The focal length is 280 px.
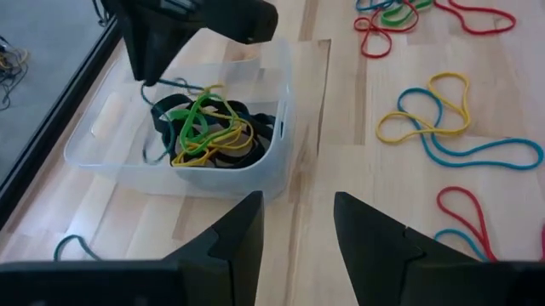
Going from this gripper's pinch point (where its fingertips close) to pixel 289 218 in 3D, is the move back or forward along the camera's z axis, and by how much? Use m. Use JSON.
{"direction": "forward", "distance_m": 0.139}

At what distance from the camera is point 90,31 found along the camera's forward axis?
7.571ft

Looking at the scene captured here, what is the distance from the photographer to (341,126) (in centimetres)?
28.2

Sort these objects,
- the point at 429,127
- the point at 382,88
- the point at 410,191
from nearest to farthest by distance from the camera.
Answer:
the point at 410,191
the point at 429,127
the point at 382,88

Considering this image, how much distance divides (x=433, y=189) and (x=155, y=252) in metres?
0.259

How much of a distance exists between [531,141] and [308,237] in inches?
8.02

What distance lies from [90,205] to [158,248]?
4.44 inches

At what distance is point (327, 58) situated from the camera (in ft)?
1.092

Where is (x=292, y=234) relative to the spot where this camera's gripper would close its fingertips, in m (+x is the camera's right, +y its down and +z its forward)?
(0.005, 0.050, 0.131)

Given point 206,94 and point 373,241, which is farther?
point 206,94

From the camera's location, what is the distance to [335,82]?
31.1cm

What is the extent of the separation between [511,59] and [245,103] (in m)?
0.279

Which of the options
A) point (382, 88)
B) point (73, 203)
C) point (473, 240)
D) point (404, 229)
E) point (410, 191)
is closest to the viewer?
point (404, 229)

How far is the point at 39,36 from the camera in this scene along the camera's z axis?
8.147ft

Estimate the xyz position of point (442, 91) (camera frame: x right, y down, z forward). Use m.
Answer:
(0.168, -0.064, 0.274)

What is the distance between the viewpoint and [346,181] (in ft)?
0.828

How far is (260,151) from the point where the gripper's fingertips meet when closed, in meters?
0.161

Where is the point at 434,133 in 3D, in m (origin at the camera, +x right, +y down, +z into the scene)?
(0.148, -0.020, 0.254)

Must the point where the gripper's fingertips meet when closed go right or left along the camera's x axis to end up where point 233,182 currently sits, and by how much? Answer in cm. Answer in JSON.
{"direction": "left", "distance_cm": 4.5}

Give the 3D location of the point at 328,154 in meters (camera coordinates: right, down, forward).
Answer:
(0.052, -0.001, 0.271)

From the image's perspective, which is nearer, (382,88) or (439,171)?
(439,171)

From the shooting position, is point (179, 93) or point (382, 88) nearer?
point (382, 88)

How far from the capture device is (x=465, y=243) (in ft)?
0.676

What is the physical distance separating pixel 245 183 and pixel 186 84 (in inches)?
7.96

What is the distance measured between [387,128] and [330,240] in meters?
0.122

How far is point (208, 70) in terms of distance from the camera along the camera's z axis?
0.375 meters

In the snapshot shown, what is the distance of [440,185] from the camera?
0.758 ft
